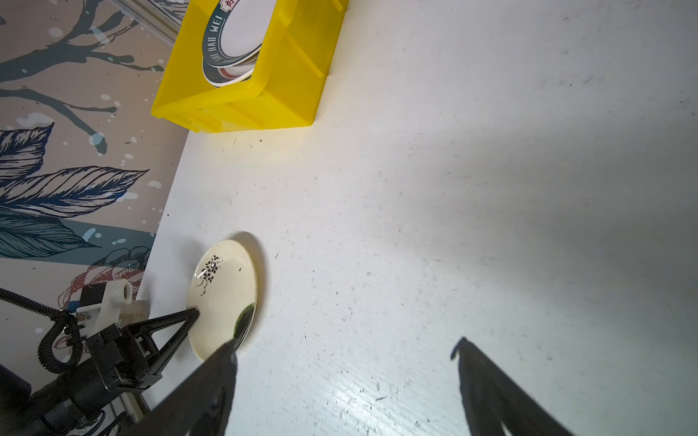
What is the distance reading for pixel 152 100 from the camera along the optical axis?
1.951 ft

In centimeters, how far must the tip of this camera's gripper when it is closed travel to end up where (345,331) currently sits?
15.2

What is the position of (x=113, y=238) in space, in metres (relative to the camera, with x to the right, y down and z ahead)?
(-0.542, 0.053, 0.564)

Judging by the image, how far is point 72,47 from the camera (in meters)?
0.488

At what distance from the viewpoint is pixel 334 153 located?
11.83 inches

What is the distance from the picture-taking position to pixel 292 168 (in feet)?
1.110

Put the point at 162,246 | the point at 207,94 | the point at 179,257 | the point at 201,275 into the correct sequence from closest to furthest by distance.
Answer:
the point at 207,94, the point at 201,275, the point at 179,257, the point at 162,246

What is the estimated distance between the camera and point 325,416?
8.94 inches

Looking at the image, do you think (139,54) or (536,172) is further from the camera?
(139,54)

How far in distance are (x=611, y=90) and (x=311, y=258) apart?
280mm

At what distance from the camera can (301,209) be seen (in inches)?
12.20

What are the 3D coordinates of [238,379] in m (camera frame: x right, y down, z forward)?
(-0.136, 0.191, 0.303)

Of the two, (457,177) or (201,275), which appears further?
(201,275)

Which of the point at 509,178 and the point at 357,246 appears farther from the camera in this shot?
the point at 357,246

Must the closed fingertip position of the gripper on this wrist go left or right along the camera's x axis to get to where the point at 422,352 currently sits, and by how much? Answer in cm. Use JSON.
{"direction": "right", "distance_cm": 6.0}

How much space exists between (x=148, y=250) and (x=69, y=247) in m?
0.135

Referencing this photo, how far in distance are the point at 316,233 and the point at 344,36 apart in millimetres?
262

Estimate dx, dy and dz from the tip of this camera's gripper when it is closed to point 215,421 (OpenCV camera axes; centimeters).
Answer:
(-4.2, 1.3, -1.4)

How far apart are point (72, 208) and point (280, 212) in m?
0.516

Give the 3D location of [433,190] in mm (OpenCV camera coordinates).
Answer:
(77, -20, 220)

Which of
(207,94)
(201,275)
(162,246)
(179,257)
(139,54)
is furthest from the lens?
(139,54)

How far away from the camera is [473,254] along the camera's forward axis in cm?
19.0

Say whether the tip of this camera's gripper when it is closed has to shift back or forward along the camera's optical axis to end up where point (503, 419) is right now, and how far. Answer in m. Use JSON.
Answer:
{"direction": "back", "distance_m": 0.027}

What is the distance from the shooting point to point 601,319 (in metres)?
0.144

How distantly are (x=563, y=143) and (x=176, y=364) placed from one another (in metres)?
0.547

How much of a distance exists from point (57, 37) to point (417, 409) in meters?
0.820

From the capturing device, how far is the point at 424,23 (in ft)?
0.881
